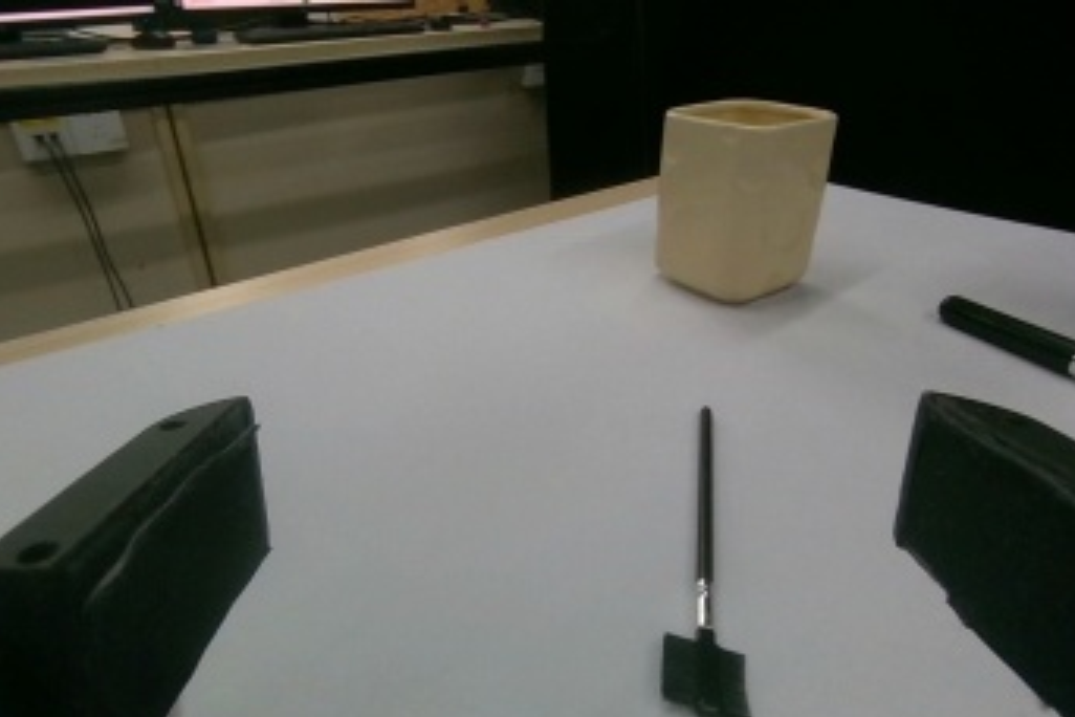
Operator: I'm curious how wide the cup at (746, 149) is.
A. 20.5 centimetres B. 43.5 centimetres C. 9.7 centimetres
Robot: C
